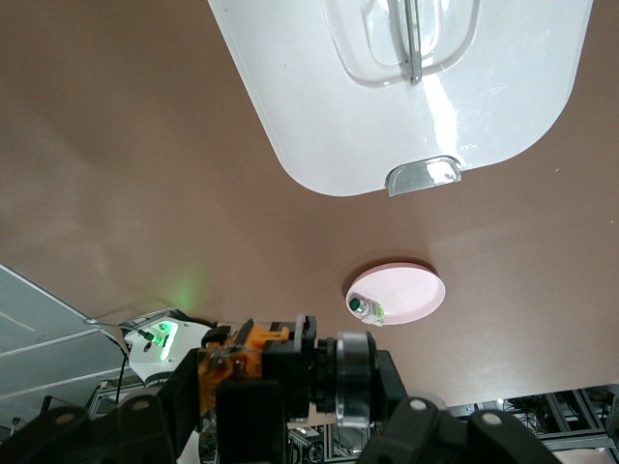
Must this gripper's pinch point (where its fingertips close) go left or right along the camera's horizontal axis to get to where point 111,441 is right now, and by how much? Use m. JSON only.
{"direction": "left", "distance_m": 0.045}

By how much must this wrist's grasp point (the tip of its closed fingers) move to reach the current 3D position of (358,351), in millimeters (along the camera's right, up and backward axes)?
(27, 19, 24)

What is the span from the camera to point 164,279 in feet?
2.280

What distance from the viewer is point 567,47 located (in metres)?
0.257

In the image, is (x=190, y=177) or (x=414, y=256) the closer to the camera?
(x=190, y=177)

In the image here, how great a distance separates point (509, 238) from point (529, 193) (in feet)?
0.308

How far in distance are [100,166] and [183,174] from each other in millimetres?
113

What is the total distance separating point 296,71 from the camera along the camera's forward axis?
267 millimetres

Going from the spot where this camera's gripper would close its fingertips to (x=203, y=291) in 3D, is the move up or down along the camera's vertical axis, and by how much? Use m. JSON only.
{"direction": "down", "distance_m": 0.045}

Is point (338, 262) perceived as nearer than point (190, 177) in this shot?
No

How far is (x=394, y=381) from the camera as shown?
0.130m

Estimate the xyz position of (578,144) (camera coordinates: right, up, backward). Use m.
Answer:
(0.348, 0.120, -0.485)

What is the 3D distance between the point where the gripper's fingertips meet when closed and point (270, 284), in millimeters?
548

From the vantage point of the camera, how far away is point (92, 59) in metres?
0.410

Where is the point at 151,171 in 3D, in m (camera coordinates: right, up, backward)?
(-0.224, 0.090, -0.518)

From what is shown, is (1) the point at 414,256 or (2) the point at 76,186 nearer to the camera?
(2) the point at 76,186

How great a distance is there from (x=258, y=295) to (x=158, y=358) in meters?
0.261

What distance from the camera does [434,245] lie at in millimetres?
626

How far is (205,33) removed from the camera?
389mm

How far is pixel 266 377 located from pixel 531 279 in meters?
0.708

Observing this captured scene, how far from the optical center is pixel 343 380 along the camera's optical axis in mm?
133

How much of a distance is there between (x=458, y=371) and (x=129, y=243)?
85.3cm

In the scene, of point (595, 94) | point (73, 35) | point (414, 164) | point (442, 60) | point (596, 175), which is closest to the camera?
point (442, 60)

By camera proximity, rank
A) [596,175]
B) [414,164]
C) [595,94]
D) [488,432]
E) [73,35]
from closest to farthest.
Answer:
1. [488,432]
2. [414,164]
3. [73,35]
4. [595,94]
5. [596,175]

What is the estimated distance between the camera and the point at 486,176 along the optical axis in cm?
52.3

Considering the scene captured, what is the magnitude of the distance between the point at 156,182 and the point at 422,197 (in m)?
0.384

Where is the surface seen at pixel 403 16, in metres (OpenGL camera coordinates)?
(0.059, 0.141, -0.239)
